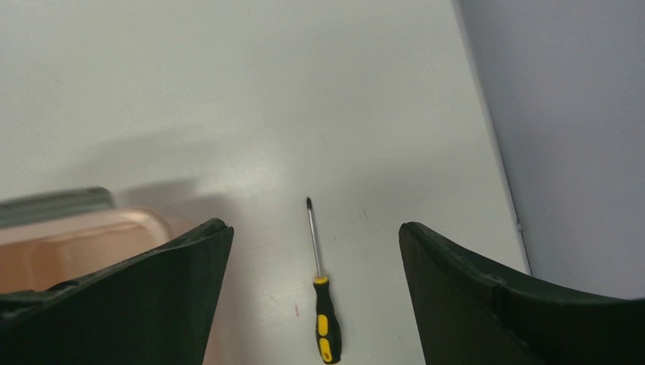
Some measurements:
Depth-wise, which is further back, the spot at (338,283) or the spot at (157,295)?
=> The spot at (338,283).
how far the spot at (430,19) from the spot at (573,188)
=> About 27.0 centimetres.
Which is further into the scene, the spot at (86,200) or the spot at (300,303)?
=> The spot at (300,303).
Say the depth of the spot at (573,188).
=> About 38.2 centimetres.
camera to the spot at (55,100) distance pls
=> About 38.3 centimetres.
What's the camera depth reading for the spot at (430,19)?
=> About 42.0 centimetres.
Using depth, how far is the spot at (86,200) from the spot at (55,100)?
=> About 20.9 centimetres.
